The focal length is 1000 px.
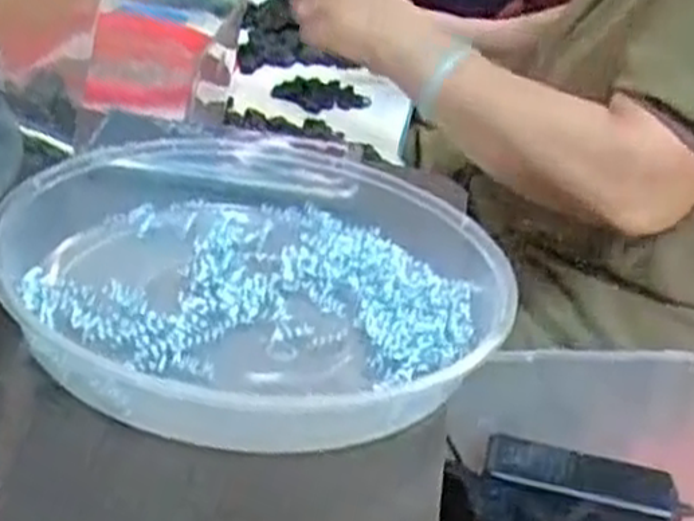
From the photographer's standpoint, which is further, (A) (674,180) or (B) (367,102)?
(B) (367,102)

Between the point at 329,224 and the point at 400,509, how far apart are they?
20.1cm

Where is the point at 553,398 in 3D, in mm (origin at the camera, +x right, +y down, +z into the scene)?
(153, 102, 744)

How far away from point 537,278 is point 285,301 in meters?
0.491

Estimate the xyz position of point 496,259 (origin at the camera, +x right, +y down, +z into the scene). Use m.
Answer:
(0.071, 0.000, 0.482)

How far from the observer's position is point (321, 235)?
20.85 inches

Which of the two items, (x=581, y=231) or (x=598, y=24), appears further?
(x=598, y=24)

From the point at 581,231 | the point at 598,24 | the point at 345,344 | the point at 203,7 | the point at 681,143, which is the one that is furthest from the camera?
the point at 203,7

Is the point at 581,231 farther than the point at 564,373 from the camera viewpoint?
Yes

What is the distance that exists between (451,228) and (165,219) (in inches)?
5.98

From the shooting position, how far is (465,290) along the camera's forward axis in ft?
1.589

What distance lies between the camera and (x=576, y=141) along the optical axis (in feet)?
2.344

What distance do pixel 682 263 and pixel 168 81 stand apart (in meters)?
0.501

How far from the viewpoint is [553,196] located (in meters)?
0.789

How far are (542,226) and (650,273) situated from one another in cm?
10.5

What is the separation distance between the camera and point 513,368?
73.4cm

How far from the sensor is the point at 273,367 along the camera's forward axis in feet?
1.428

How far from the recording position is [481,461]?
745 mm

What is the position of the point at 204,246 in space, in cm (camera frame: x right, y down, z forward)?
(-7.3, -0.7, 51.3)

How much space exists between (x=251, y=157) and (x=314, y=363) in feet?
0.627

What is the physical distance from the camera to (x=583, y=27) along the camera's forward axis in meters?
0.962

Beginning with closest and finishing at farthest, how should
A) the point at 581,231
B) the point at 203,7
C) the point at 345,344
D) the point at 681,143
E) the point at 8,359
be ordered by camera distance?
the point at 8,359 → the point at 345,344 → the point at 681,143 → the point at 581,231 → the point at 203,7

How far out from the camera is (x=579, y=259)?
89.5 centimetres
